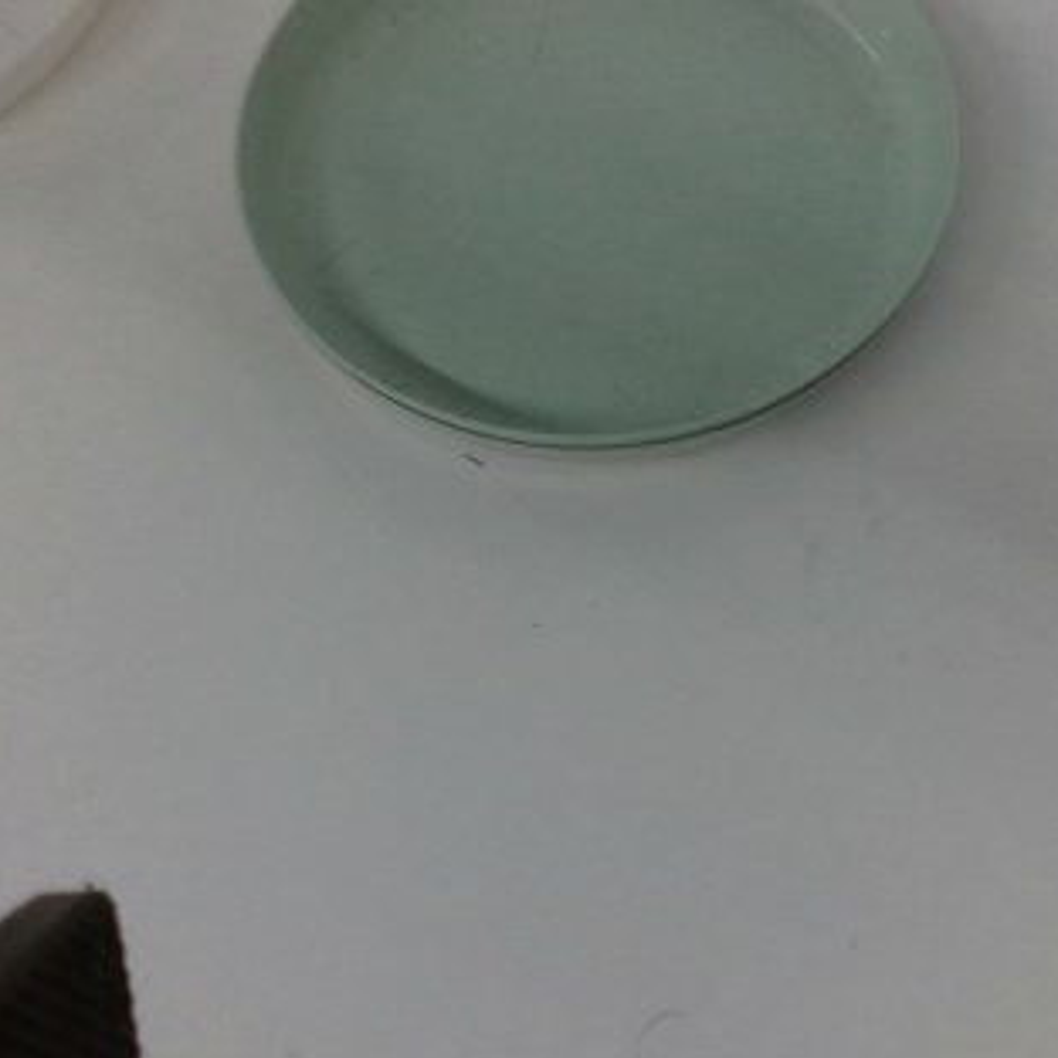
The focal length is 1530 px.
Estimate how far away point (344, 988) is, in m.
0.333
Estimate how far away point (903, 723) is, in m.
0.355
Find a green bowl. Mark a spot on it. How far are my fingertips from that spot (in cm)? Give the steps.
Where the fingertips would meet: pixel (658, 1031), depth ≈ 11.9 cm
Green bowl: pixel (605, 188), depth ≈ 41.3 cm
Forward = object depth - fingertip depth = 41.3 - 11.9 = 29.4 cm
Right of the fingertips ≈ 0.4 cm
Down from the fingertips ≈ -14.8 cm
Total distance = sqrt(forward^2 + right^2 + down^2) = sqrt(29.4^2 + 0.4^2 + (-14.8)^2) = 32.9 cm
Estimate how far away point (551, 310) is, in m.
0.399
